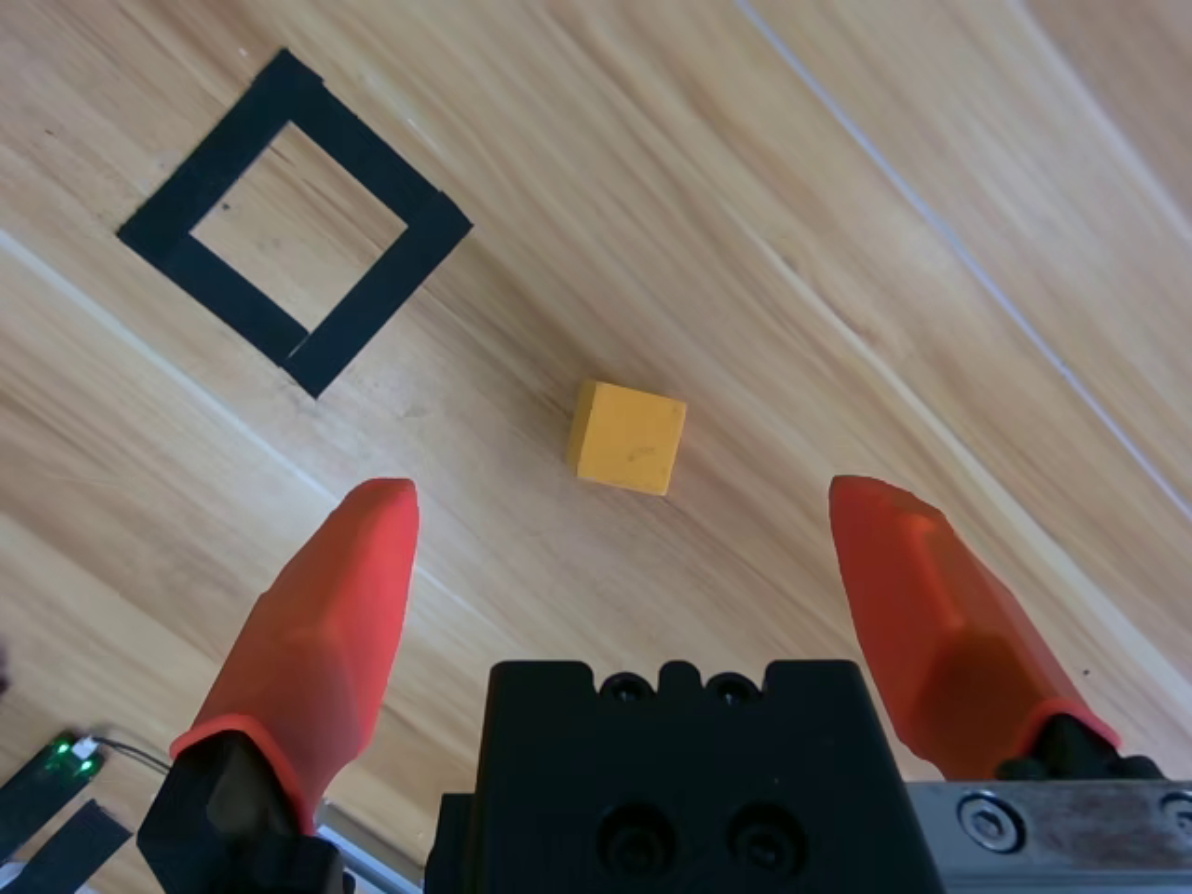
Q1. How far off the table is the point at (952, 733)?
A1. 24.3 centimeters

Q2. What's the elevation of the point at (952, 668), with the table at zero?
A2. 24.2 centimeters

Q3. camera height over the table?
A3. 33.2 centimeters

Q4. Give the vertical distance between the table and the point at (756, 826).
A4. 27.4 centimeters

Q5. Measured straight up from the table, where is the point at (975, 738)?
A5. 24.7 centimeters

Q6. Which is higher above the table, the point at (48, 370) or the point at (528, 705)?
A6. the point at (528, 705)

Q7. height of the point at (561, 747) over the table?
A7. 26.5 centimeters

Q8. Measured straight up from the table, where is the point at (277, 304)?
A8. 0.0 centimeters

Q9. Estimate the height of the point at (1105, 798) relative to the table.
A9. 27.2 centimeters

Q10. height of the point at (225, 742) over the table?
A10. 24.9 centimeters

